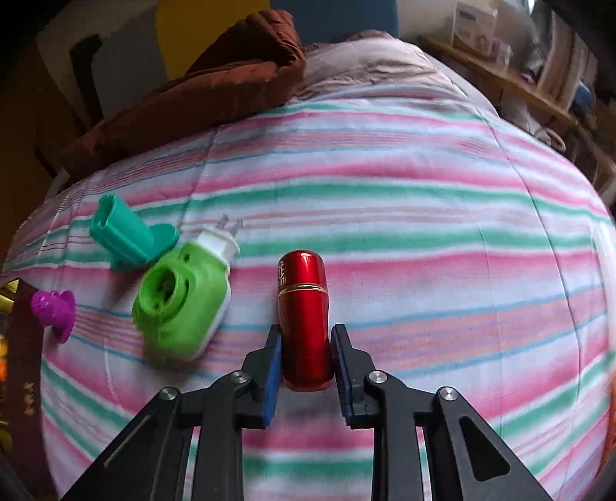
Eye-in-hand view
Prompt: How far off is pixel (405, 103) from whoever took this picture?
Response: approximately 8.6 inches

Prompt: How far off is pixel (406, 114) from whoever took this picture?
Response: approximately 8.1 inches

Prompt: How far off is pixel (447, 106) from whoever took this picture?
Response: approximately 8.4 inches

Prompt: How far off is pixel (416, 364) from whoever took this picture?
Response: approximately 4.3 inches

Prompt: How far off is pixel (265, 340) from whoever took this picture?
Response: approximately 4.9 inches

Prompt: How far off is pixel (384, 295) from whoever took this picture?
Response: approximately 5.0 inches

